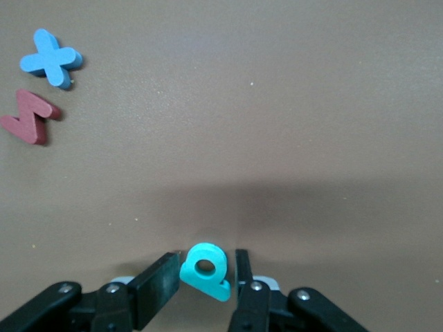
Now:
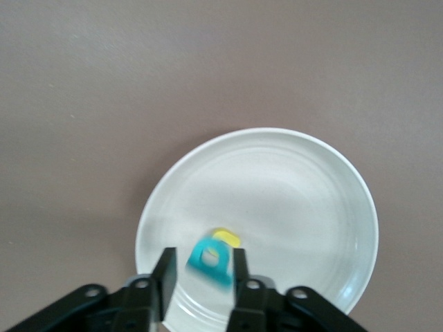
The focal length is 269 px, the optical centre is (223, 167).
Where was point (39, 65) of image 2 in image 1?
[432, 35]
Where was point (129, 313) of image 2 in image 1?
on the gripper
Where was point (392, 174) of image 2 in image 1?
out of view
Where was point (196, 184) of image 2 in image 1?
out of view
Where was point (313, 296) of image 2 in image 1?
on the gripper
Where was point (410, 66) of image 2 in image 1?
out of view
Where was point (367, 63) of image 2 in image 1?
out of view
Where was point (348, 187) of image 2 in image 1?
out of view
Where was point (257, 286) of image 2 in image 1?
on the gripper
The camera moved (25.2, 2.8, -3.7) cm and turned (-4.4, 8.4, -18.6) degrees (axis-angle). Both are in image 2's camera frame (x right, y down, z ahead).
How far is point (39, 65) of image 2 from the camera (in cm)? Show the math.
Same point in image 1: (432, 35)
Lens distortion: small
With the camera's turn undone = (432, 35) rotated by (4.4, -8.4, 18.6) degrees = (411, 87)
Shift in x = 411 - 39 = 372 px
Pixels from centre = 411 - 223 = 188 px
Depth = (focal length * move right - pixels from centre * move ahead) / shift = (269 * 25.2 - 188 * (-3.7)) / 372 = (6778.8 - (-695.6)) / 372 = 7474.4 / 372 = 20.1 cm
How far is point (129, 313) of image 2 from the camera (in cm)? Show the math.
Same point in image 1: it moves with the camera, so can't triangulate
Depth: about 9.3 cm
